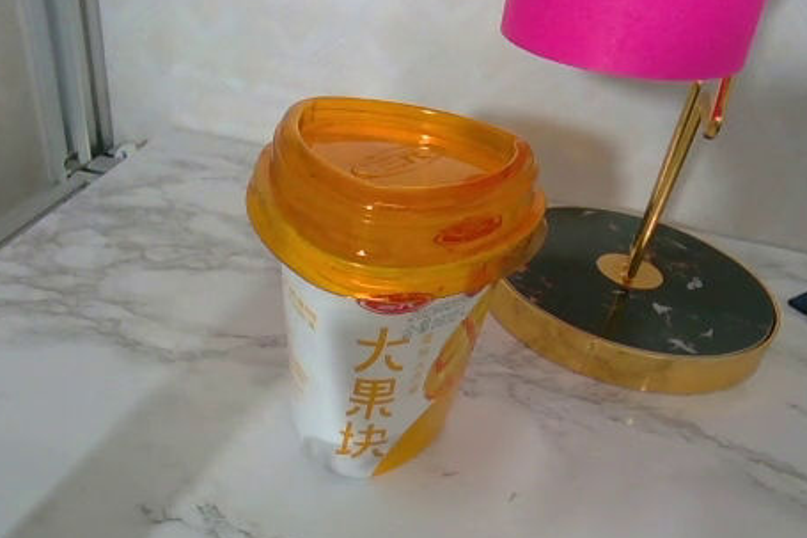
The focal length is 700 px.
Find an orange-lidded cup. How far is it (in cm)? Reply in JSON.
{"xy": [391, 288], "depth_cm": 18.7}
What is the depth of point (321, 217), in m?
0.19
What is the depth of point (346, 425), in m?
0.24
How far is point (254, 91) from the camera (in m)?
0.48
